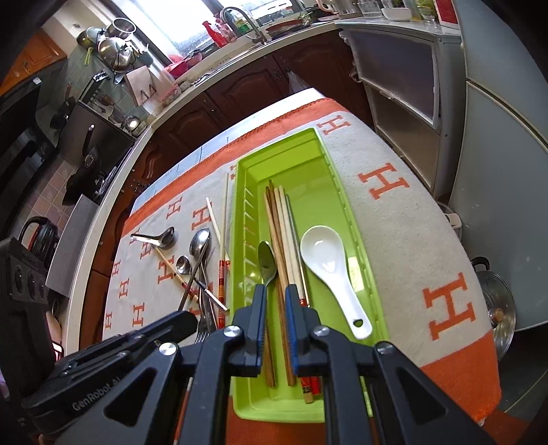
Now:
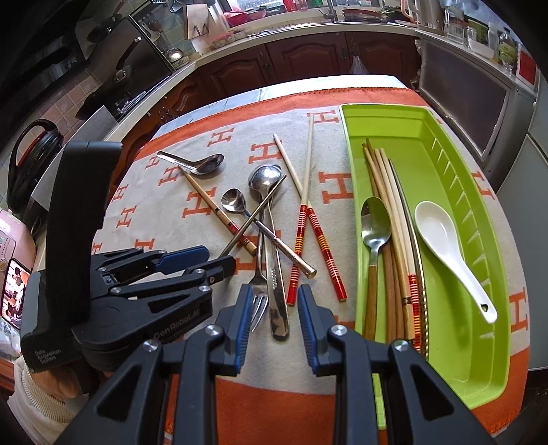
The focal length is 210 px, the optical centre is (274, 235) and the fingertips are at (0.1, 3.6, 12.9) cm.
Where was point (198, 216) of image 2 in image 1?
[166, 280]
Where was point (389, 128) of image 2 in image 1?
[288, 160]
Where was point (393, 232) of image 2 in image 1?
[280, 266]
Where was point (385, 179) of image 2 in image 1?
[279, 216]
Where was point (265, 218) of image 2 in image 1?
[201, 275]
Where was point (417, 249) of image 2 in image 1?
[303, 277]
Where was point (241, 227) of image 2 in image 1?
[187, 285]
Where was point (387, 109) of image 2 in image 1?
[279, 144]
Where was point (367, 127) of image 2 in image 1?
[268, 168]
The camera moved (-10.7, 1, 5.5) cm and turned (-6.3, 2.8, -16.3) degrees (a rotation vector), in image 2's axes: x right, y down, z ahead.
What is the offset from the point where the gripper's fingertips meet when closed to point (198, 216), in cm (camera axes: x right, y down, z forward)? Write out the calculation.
Same point in image 1: (166, 280)
Lens distortion: too large to triangulate
Estimated depth ~ 24.3 cm
Right of the camera ~ -9.3 cm
Down from the camera ~ -2.4 cm
From the fingertips = (right, down, depth) - fingertips = (-9.3, -2.4, 24.3) - (0.1, 3.6, 12.9) = (-9.4, -6.0, 11.4) cm
Between the fingers? no
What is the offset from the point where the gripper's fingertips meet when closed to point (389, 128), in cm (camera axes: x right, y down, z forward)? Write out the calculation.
Same point in image 1: (288, 160)
Lens distortion: too large to triangulate
Estimated depth ~ 21.1 cm
Right of the camera ~ 14.5 cm
Down from the camera ~ -13.6 cm
From the fingertips = (right, down, depth) - fingertips = (14.5, -13.6, 21.1) - (0.1, 3.6, 12.9) = (14.4, -17.2, 8.2) cm
Between the fingers? no
